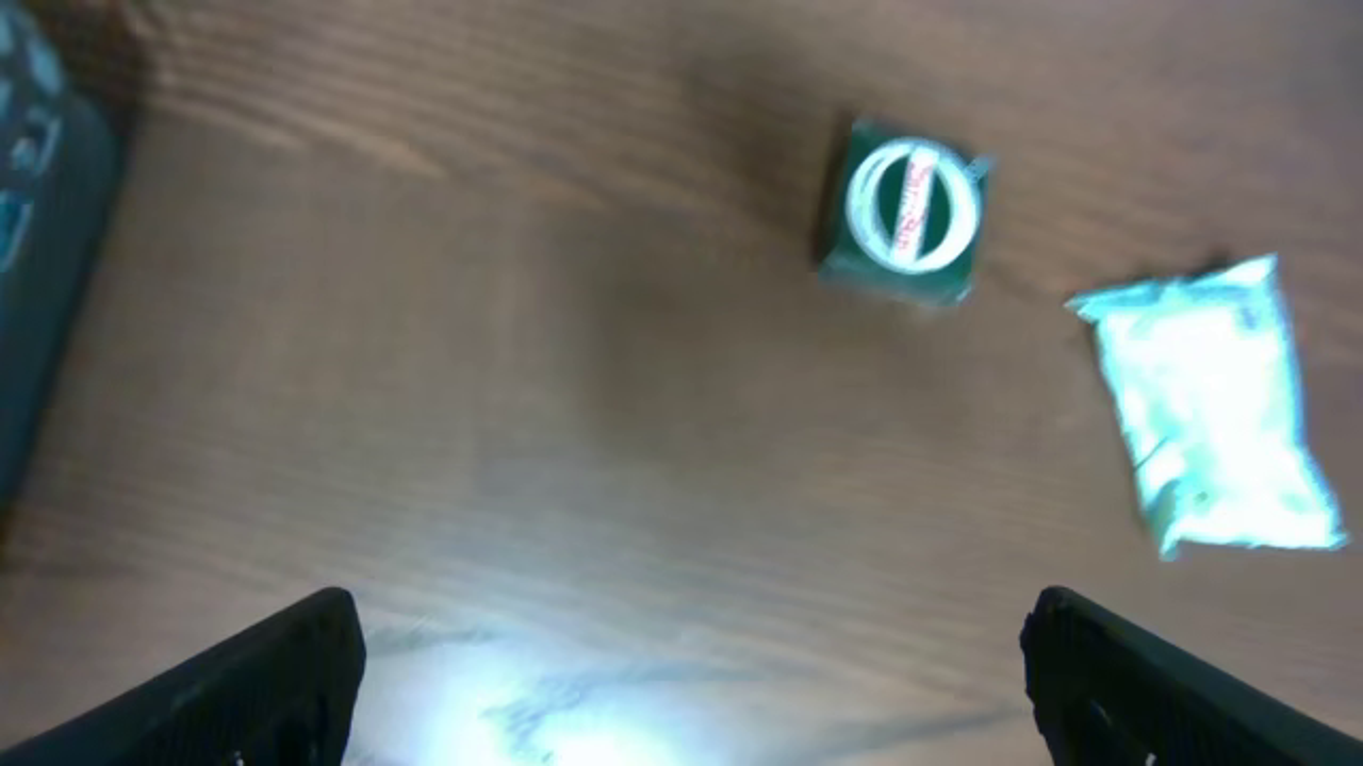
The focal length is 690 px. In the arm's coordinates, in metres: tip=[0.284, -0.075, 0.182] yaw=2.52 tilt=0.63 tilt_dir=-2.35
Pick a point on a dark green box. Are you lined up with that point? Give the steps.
Dark green box: at (906, 203)
Where the gripper would land if it went straight down: (629, 541)
Gap right in the image ≈ 0.112 m
Gap up in the image ≈ 0.141 m
Image right, in the arm's axes = (cos(yaw), sin(yaw)) = (cos(2.52), sin(2.52)) = (-0.813, 0.582)
Image up, in the arm's axes = (-sin(yaw), cos(yaw)) = (-0.582, -0.813)
Move = gap right × image right + gap up × image up = 0.112 × (-0.813, 0.582) + 0.141 × (-0.582, -0.813) = (-0.173, -0.049) m
Target = tip + move = (0.284, -0.075) + (-0.173, -0.049) = (0.111, -0.124) m
Distance to move = √((-0.173)² + (-0.049)²) = 0.180 m
Lined up (within 0.02 m)? 0.180 ≥ 0.02, so no
